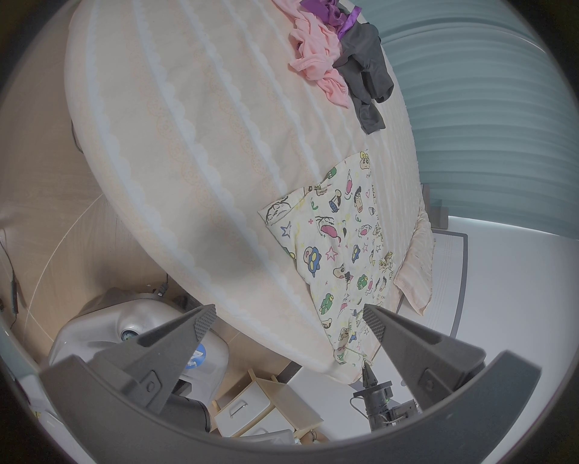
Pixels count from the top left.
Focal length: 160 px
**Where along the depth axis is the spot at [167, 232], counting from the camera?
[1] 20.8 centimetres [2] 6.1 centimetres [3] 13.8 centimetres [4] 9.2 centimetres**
[3] 13.8 centimetres

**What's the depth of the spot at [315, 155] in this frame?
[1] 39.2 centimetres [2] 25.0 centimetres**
[2] 25.0 centimetres

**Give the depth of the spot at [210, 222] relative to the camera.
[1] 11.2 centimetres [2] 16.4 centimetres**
[2] 16.4 centimetres

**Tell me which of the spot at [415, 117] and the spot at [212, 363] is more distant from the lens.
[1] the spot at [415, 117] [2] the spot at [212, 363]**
[1] the spot at [415, 117]

